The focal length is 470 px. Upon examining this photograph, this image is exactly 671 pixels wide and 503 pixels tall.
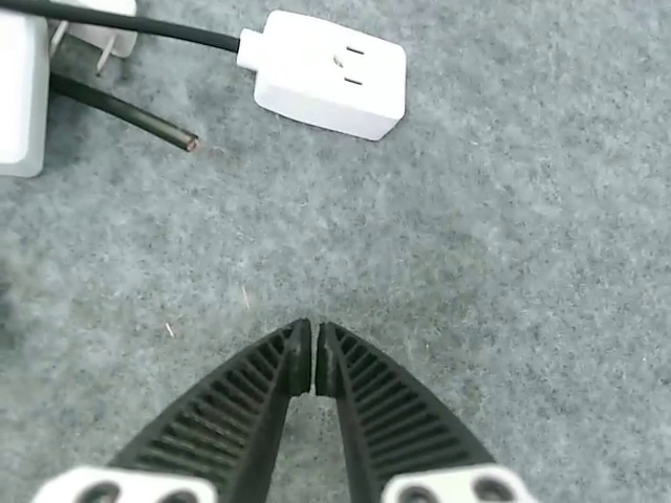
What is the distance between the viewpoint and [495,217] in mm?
191

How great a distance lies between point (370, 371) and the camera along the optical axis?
0.107 meters

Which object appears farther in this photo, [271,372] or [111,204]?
[111,204]

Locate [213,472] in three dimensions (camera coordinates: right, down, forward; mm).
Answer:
(-22, 36, 79)

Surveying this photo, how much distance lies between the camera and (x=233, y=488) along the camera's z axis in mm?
75

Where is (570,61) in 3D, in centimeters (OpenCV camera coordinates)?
(10.6, -9.0, 22.3)

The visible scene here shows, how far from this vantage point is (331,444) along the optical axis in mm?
151

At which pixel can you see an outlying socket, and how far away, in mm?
(330,73), 158 mm

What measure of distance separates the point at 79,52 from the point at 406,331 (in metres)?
0.142

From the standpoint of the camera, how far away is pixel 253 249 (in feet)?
0.513

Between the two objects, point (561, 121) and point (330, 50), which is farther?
point (561, 121)

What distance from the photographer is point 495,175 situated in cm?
19.5

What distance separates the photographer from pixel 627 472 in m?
0.186

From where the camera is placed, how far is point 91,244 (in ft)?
0.463

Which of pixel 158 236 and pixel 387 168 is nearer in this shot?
pixel 158 236

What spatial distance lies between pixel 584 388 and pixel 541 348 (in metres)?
0.024

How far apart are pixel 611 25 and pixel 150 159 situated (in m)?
0.231

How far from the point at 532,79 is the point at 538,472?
0.536 ft
